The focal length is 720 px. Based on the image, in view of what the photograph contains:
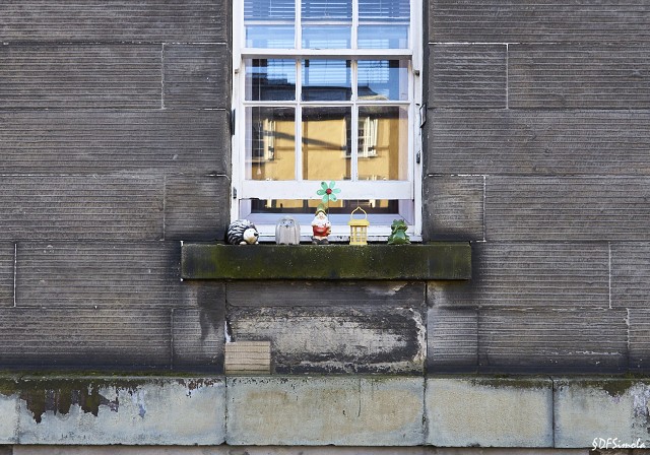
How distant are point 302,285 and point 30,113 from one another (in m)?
2.34

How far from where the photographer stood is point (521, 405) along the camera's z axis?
16.5 feet

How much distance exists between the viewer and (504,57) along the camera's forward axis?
5191 mm

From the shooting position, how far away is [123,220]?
5.18 m

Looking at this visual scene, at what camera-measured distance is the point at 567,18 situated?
17.0 ft

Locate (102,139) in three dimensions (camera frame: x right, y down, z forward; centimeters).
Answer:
(-161, -64, 518)

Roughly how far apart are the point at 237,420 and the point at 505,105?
2.97 m

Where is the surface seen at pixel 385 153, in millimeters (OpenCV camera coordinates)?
(469, -572, 5559)

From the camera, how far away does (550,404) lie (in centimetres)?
502

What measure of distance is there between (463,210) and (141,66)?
2.56 m

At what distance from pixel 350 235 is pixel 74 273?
2.02 meters

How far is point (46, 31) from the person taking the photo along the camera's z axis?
17.1ft

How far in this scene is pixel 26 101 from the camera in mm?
5211

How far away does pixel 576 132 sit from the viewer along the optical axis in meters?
5.18

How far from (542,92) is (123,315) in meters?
3.43

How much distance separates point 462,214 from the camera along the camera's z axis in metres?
5.17

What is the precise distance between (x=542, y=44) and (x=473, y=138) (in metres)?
0.85

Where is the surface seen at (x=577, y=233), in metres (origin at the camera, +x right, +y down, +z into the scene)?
(1.82, 0.04, 5.16)
